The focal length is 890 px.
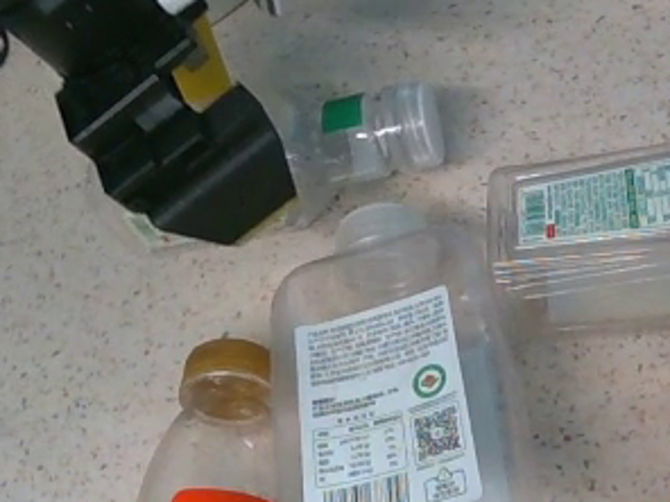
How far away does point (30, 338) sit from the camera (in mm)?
465

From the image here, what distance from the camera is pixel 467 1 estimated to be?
48.5cm

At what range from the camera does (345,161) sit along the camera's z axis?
1.367 feet

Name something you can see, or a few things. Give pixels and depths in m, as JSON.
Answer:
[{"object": "square white-labelled bottle", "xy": [385, 419], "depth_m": 0.298}]

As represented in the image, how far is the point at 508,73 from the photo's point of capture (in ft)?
1.452

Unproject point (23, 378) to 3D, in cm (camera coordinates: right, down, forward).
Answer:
(-15.1, 6.3, 44.9)

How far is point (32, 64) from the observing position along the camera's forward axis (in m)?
0.618

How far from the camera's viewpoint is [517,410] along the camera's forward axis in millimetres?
289

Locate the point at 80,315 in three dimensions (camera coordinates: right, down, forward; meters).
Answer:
(-0.126, 0.033, 0.459)

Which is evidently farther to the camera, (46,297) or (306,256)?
(46,297)

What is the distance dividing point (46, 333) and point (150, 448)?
0.338 feet

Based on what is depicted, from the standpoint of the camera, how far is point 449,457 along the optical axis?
10.97 inches

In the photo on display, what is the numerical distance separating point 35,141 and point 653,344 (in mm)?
397

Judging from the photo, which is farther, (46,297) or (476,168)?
(46,297)

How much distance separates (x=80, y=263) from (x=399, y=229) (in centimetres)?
20.5

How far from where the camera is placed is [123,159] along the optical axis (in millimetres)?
342

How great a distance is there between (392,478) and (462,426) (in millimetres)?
28

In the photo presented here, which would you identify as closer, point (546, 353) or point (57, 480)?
point (546, 353)
